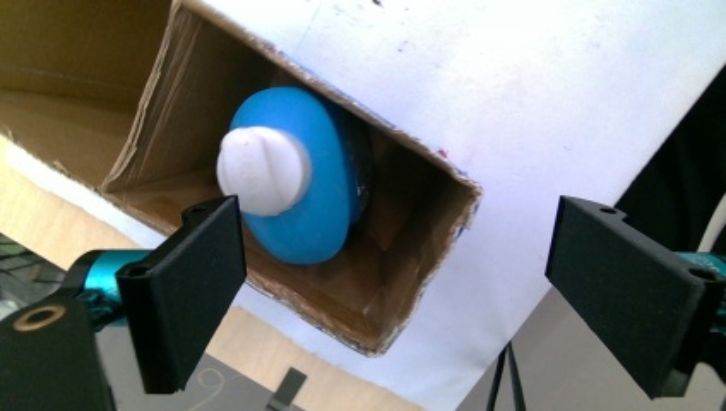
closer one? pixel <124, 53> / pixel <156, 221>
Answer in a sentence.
Comparing how far pixel <124, 53> and pixel <156, 221> are from the camera, the nearer is pixel <156, 221>.

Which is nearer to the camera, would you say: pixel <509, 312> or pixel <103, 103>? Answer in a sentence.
In the comparison between pixel <509, 312> and pixel <103, 103>, the closer to the camera is pixel <103, 103>.

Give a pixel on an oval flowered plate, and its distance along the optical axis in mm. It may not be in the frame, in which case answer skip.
skip

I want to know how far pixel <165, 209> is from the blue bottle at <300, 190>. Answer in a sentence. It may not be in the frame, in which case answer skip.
The estimated distance from the blue bottle at <300, 190> to pixel <165, 209> is 91 mm.

